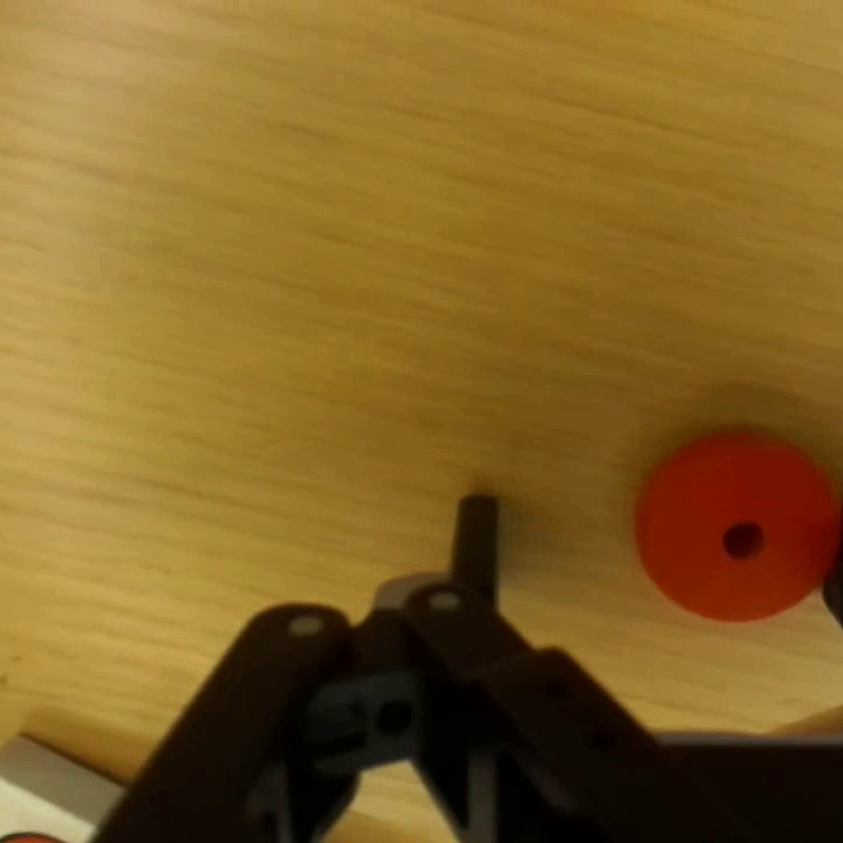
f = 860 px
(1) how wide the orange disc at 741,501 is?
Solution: 3.7 cm.
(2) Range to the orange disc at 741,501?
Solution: 15.4 cm.
